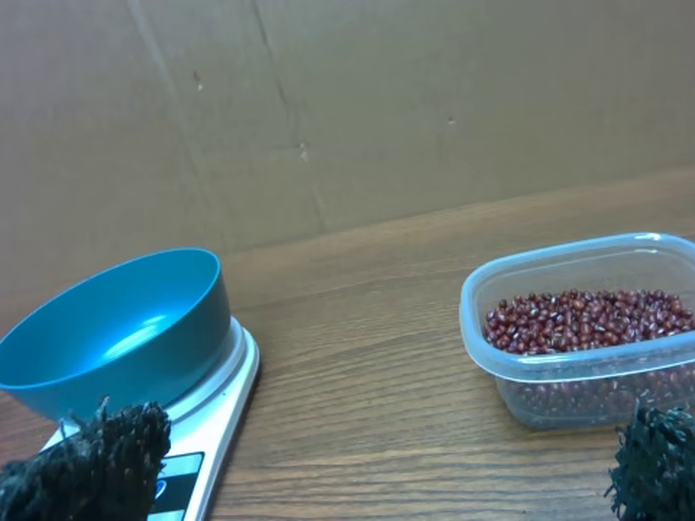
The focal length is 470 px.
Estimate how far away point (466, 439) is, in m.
0.30
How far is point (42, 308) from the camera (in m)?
0.38
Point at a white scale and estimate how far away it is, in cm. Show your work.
Position in the image: (204, 413)
Edges: (166, 410), (232, 433)
Span in pixels = √((232 - 166)² + (433 - 410)²) = 70 px
Real span ≈ 5.0 cm
Depth = focal length · real span / span in pixels = 470 · 5.0 / 70 = 33.6 cm
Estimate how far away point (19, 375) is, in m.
0.34
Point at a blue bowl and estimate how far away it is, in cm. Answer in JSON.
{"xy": [146, 301], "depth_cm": 43.0}
